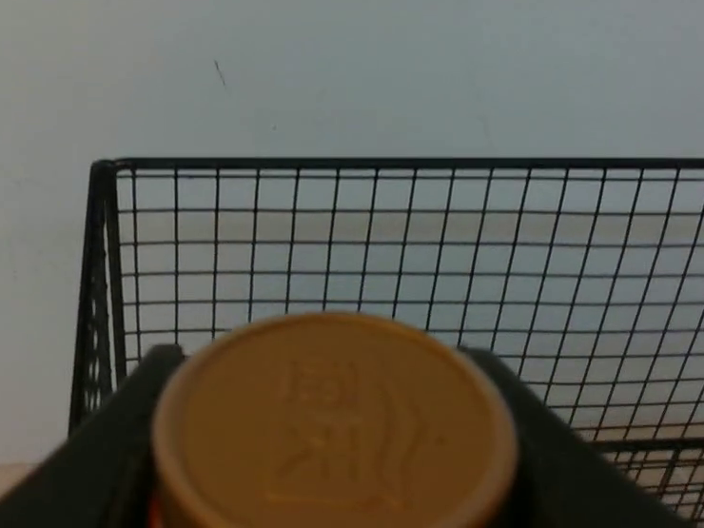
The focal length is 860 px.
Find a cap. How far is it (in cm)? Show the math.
Position in the image: (332, 421)
Endpoints: (153, 420), (511, 420)
Size in pixels = 511 − 153 = 358 px
Actual size ≈ 3.4 cm
Depth = focal length × actual size / size in pixels = 860 × 3.4 / 358 = 8.2 cm
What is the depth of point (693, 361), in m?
0.478
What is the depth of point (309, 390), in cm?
8.4
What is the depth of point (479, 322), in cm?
43.7
